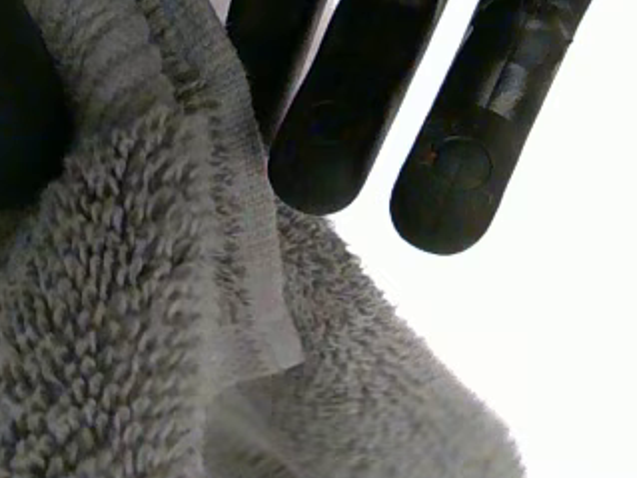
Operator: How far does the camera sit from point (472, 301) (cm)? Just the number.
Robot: 33.9
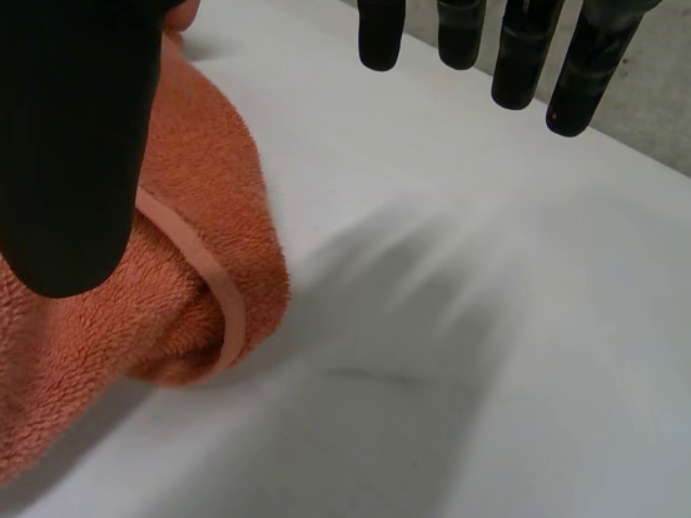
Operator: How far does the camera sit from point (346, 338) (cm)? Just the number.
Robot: 19.9
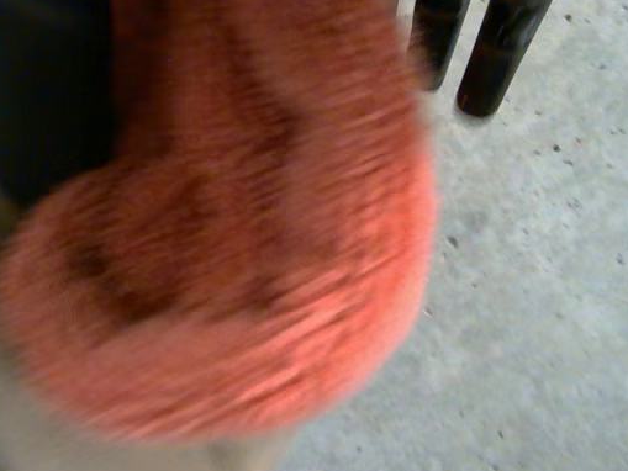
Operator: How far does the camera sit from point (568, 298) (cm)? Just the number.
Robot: 54.1
